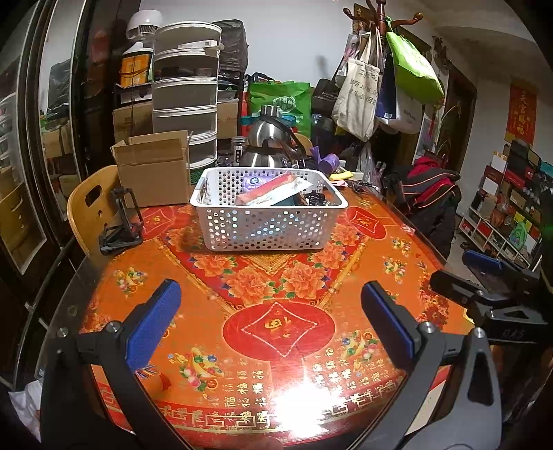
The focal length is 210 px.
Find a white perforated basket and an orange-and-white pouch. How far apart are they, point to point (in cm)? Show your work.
White perforated basket: at (266, 230), depth ≈ 40.4 cm
Orange-and-white pouch: at (273, 189), depth ≈ 42.6 cm
Difference in the image plane ≈ 8.2 cm
Depth difference = 42.6 - 40.4 = 2.2 cm
Distance = √(difference in the image plane² + depth difference²) = √(8.2² + 2.2²) = 8.5 cm
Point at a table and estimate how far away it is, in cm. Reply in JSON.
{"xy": [277, 294], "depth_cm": 36.5}
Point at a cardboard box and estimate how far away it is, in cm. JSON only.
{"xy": [156, 173], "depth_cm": 52.0}
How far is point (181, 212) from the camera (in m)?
0.562
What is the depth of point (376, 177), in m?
1.019
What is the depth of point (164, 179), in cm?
53.7
